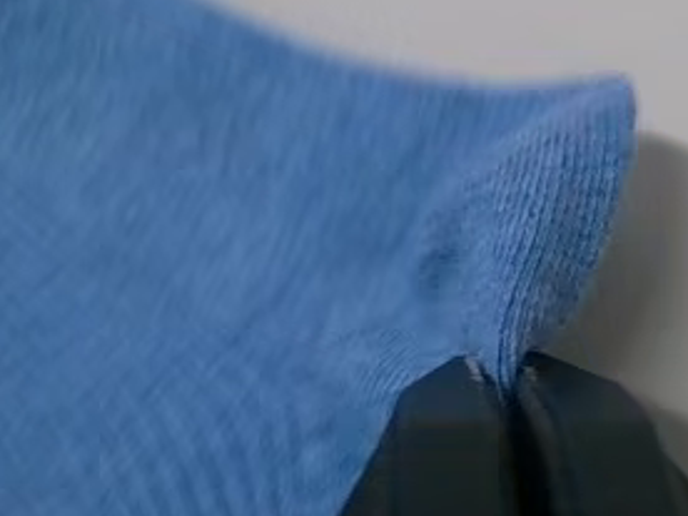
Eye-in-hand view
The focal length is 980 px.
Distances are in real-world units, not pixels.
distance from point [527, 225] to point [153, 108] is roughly 0.07 meters
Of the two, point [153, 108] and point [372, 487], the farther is point [153, 108].
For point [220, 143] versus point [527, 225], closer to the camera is point [527, 225].
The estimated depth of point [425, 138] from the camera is 0.11 meters.
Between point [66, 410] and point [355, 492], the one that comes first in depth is point [355, 492].
